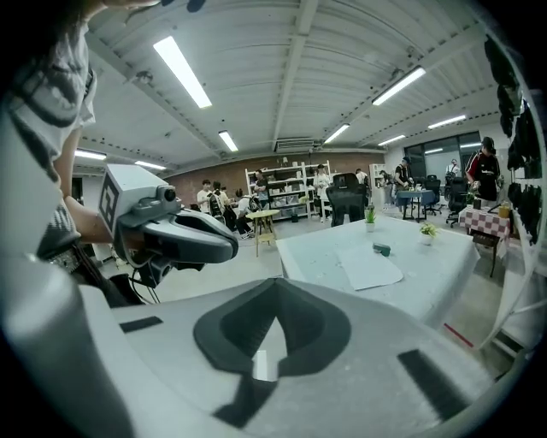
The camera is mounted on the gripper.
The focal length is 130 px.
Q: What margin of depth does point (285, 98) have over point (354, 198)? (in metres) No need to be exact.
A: 0.4 metres.
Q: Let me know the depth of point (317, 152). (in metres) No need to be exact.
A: 4.8 metres.
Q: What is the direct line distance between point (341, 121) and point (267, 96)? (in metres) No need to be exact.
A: 2.5 metres.
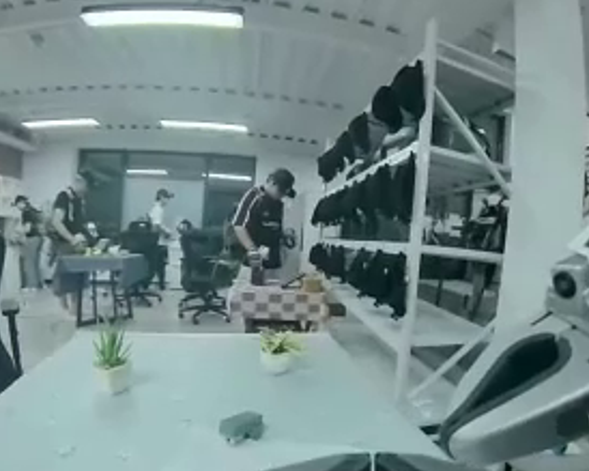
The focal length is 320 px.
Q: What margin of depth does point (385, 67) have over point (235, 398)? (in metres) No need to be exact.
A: 2.9 metres.
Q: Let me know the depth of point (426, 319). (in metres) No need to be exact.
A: 1.7 metres.
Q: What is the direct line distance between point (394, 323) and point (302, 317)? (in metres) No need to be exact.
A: 0.8 metres.
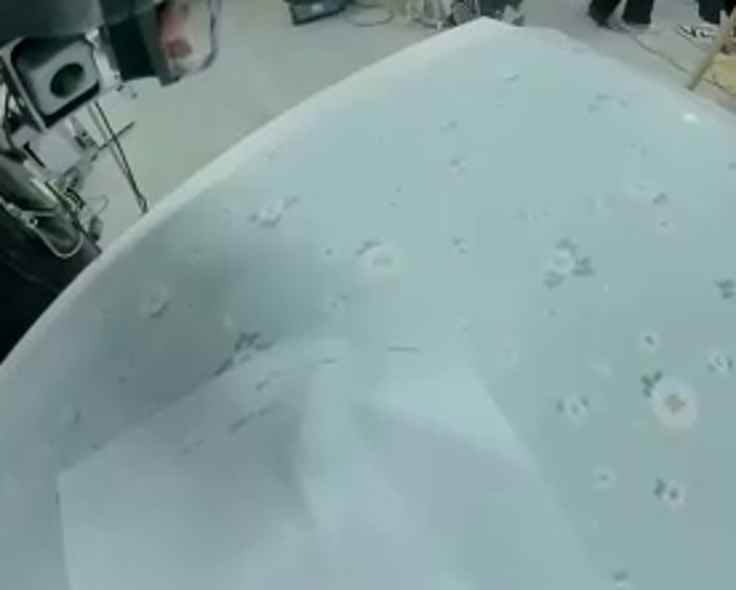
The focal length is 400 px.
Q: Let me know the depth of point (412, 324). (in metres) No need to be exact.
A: 0.2 metres.
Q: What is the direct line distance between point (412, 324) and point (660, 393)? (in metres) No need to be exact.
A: 0.1 metres.
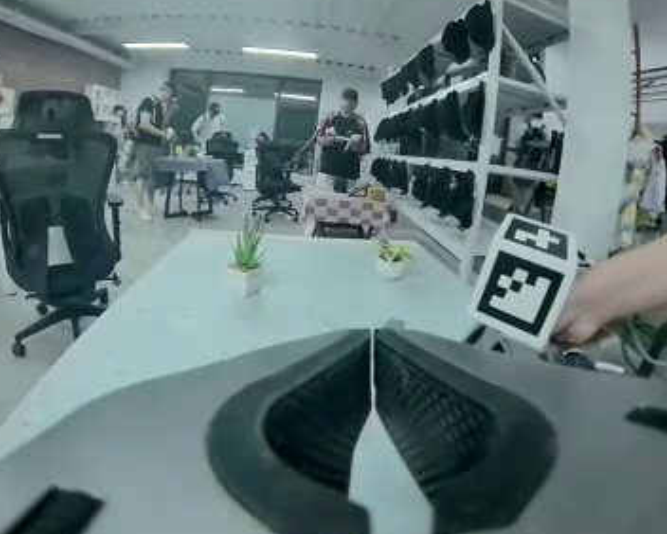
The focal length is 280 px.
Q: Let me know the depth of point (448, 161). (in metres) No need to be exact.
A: 1.5 metres.
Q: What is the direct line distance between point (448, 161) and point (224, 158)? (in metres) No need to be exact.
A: 3.4 metres.
